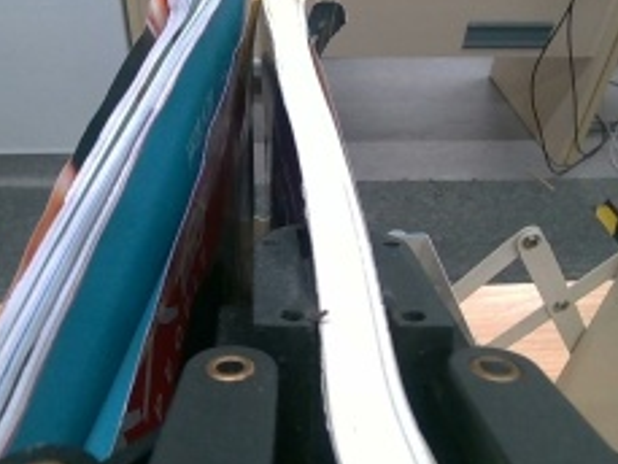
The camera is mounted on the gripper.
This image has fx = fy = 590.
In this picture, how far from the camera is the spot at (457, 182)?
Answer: 5.5 ft
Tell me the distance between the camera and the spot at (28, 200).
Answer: 5.0 ft
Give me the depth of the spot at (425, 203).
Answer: 5.2 ft
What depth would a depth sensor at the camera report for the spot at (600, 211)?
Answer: 5.3 ft
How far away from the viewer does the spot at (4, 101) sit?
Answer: 4.7 ft
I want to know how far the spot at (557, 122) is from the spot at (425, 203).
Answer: 1.6 ft
